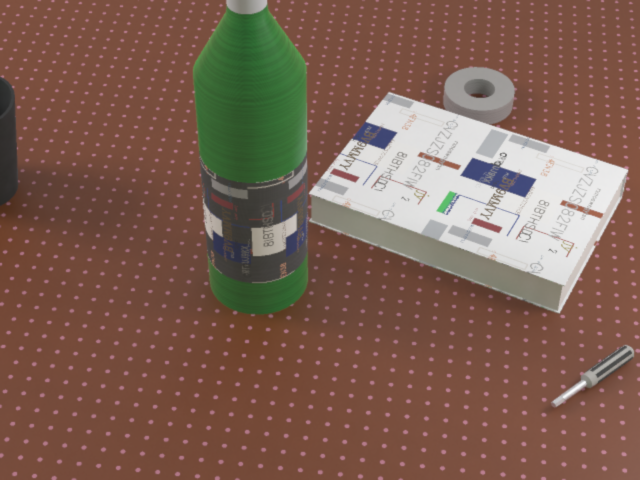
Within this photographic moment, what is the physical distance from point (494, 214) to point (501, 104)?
0.18 m

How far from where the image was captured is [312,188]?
127.1 centimetres

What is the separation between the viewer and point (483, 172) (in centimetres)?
123.4

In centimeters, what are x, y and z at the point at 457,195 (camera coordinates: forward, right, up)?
(121.1, 12.6, 4.1)

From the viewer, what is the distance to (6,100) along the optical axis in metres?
1.23

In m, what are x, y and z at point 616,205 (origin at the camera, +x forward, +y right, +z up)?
(1.253, 0.281, 0.033)

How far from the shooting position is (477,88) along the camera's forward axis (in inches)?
53.98

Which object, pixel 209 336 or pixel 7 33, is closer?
pixel 209 336

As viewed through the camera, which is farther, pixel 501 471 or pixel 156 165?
pixel 156 165

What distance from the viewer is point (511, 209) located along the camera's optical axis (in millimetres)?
1198

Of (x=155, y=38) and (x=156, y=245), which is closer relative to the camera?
(x=156, y=245)

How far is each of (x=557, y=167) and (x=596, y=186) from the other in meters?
0.04

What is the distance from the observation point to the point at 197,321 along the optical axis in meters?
1.15

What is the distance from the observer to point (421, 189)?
1217mm

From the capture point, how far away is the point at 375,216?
119.1 cm

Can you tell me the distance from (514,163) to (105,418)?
0.45 meters

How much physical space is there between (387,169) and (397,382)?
0.23 m
